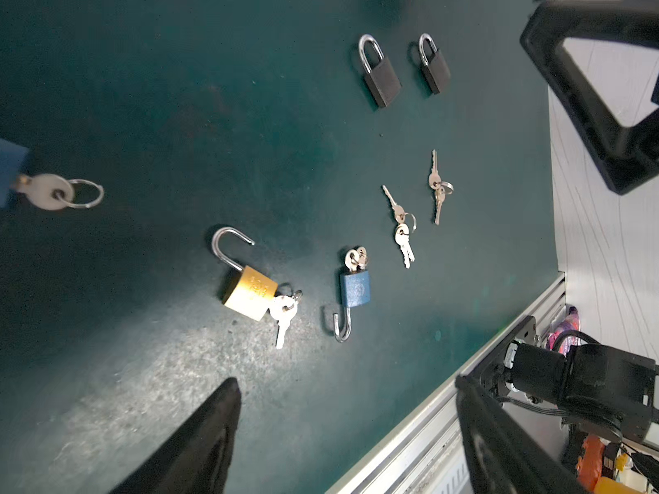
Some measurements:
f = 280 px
how far away is the brass padlock at pixel 249,293 from the key at pixel 282,313
Answer:
1.2 inches.
What's the camera depth reading for the key at pixel 282,313?
Answer:
7.5 inches.
Say the depth of the brass padlock at pixel 249,293.
Answer:
6.7 inches.
Which is farther away in this picture, pixel 523,367 or the green mat at pixel 128,108?
Answer:
Pixel 523,367.
How big is the depth gap between the blue padlock at pixel 354,289 and pixel 150,332?
Answer:
2.6 inches.
From the green mat at pixel 128,108, how far is the blue padlock at pixel 354,289?
Answer:
6.7 inches.
